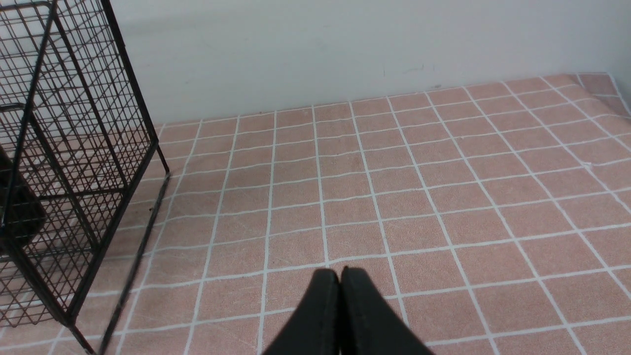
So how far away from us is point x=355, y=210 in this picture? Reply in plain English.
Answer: Close to 39.7 centimeters.
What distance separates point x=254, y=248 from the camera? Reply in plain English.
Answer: Maybe 37.2 centimeters.
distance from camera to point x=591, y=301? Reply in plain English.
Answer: Roughly 29.4 centimeters.
